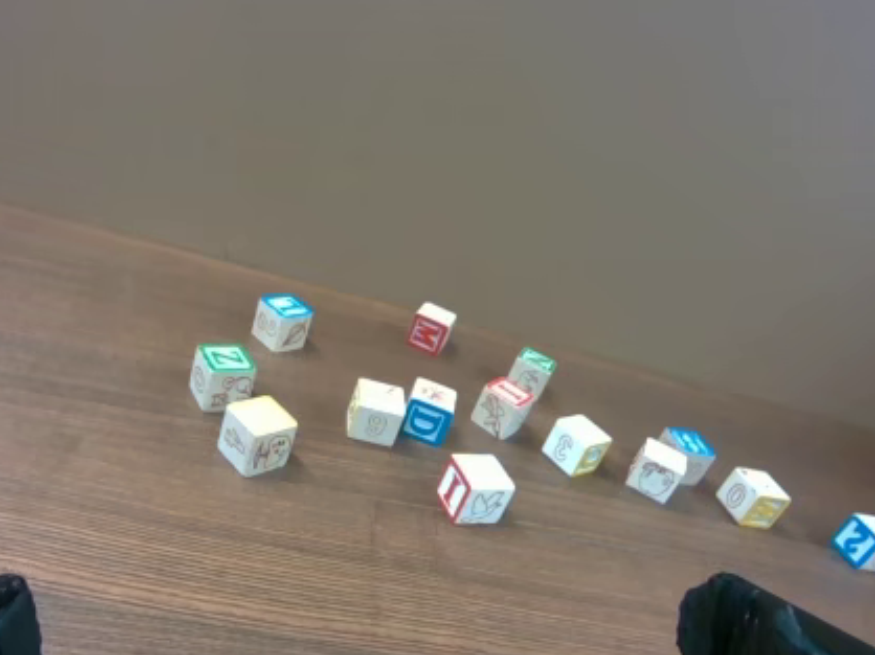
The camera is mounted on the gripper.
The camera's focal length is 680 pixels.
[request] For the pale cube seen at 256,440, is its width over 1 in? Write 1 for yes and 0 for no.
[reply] 1
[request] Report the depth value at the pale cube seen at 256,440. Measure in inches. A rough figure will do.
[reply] 14
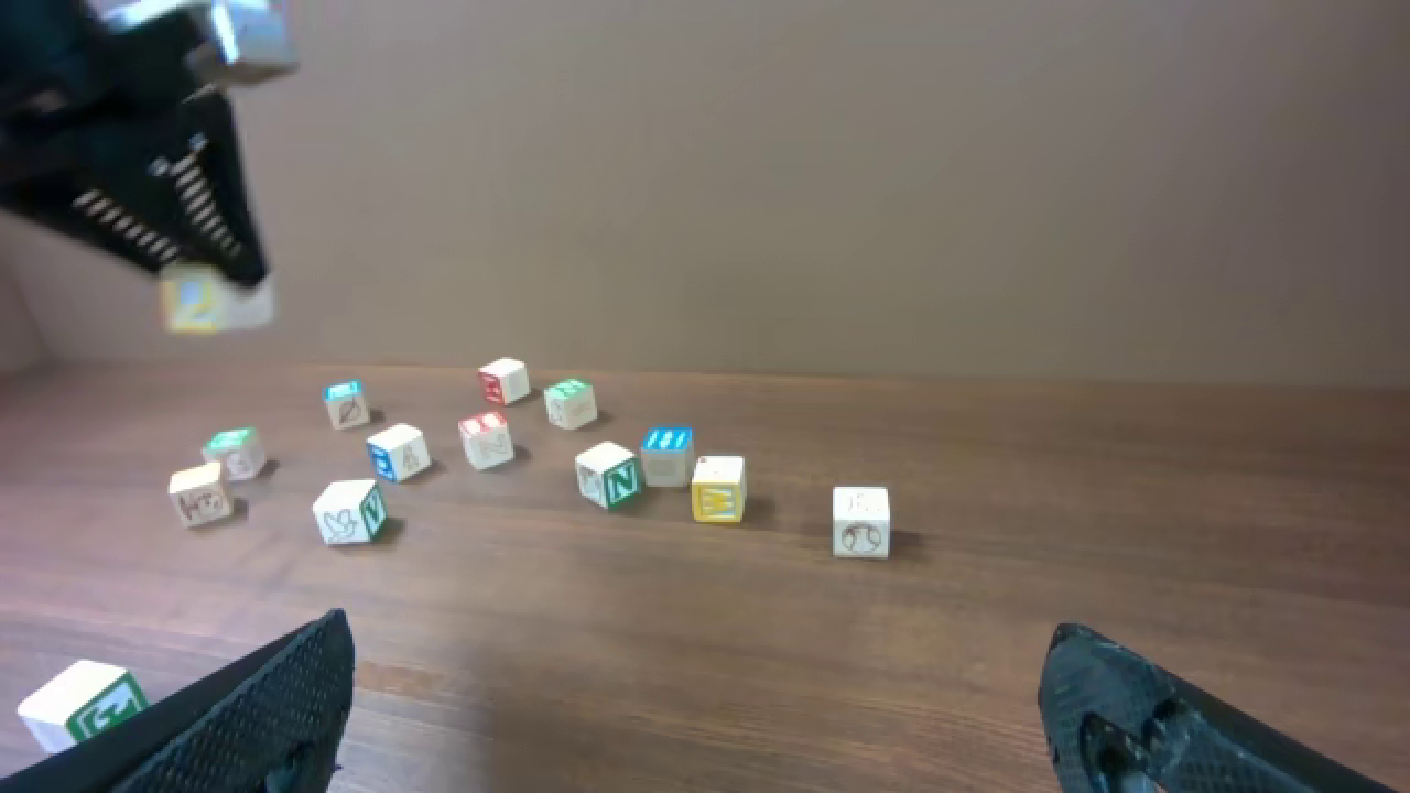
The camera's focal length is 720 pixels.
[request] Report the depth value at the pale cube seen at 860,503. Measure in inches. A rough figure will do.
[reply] 16
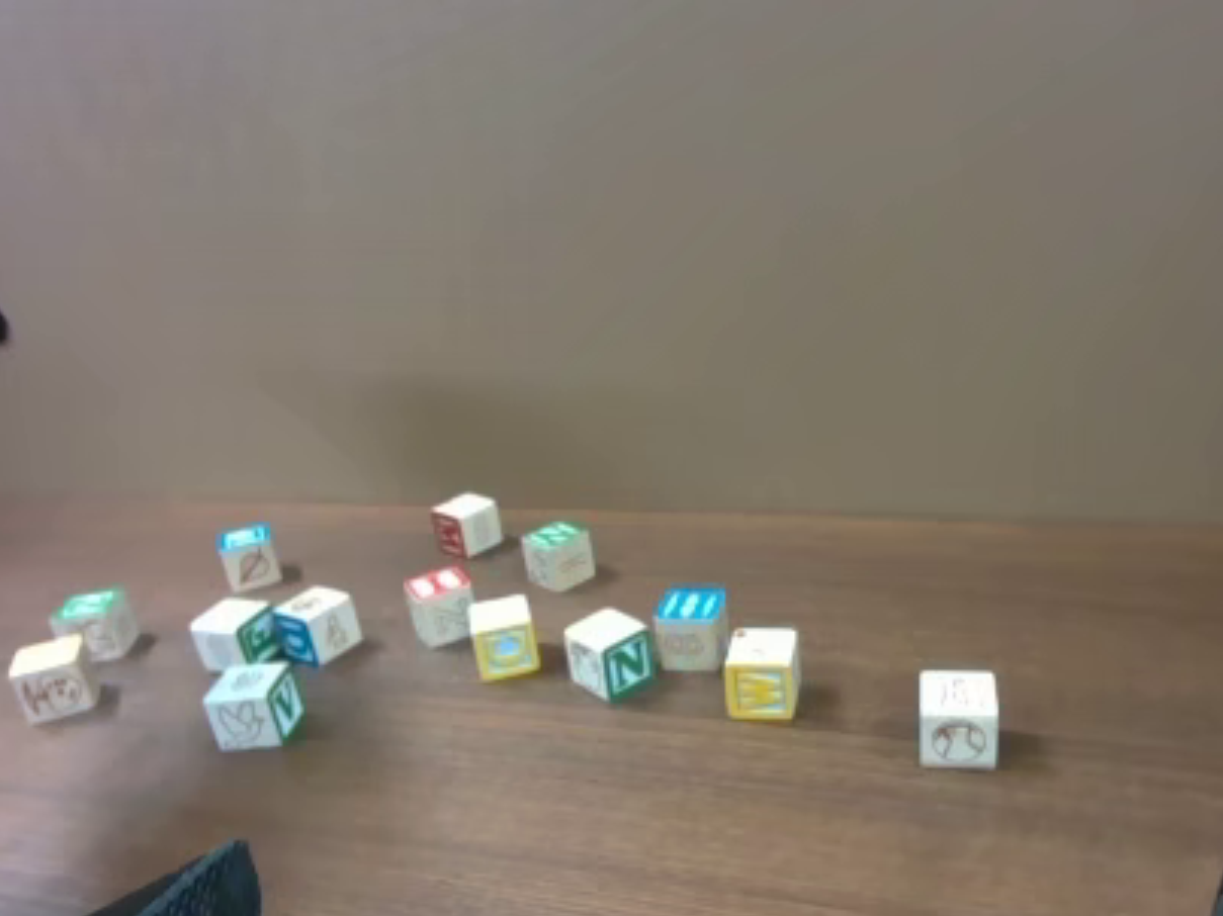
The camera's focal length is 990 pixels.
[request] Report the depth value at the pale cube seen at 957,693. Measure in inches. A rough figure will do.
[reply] 16
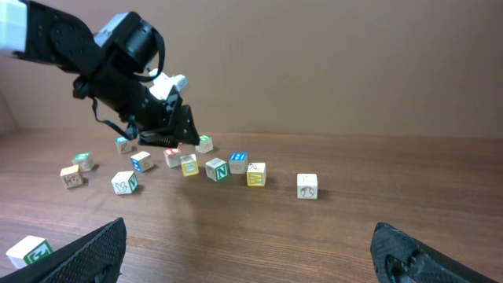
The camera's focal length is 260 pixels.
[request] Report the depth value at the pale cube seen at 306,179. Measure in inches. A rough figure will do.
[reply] 16
